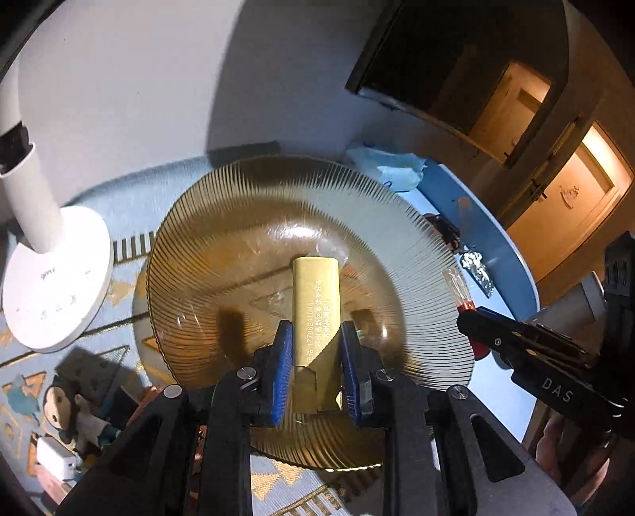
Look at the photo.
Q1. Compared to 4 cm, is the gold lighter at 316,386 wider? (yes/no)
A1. No

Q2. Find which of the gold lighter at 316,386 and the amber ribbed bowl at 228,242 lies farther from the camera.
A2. The amber ribbed bowl

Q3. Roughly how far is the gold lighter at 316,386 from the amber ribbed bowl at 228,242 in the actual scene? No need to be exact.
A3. 0.15 m

